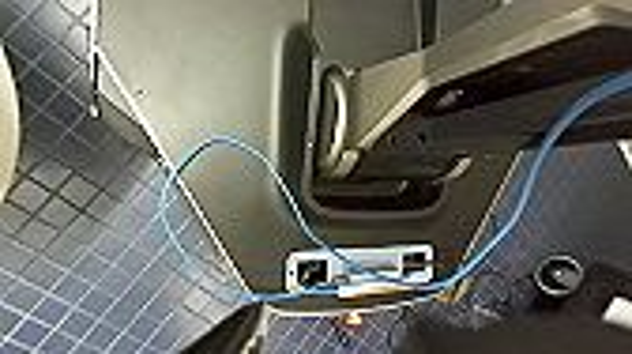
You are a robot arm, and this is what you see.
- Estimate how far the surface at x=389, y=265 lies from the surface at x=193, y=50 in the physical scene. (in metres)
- 0.358 m
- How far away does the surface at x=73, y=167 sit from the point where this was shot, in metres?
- 0.615 m
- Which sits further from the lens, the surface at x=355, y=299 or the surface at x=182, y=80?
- The surface at x=355, y=299
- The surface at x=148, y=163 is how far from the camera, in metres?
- 0.657 m
